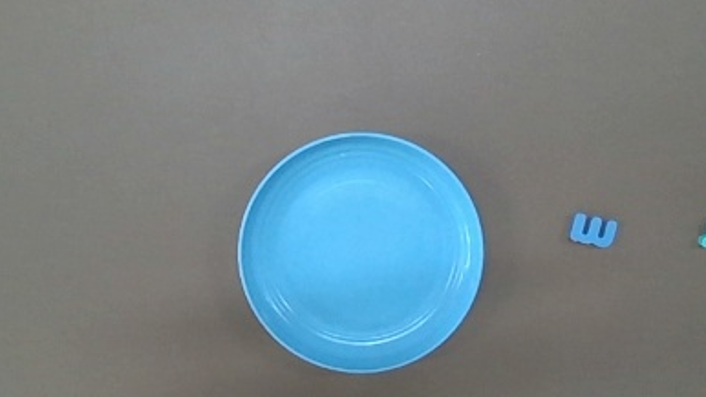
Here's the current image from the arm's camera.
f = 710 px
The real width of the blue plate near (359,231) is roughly 8 in.
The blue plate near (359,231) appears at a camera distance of 23 in.
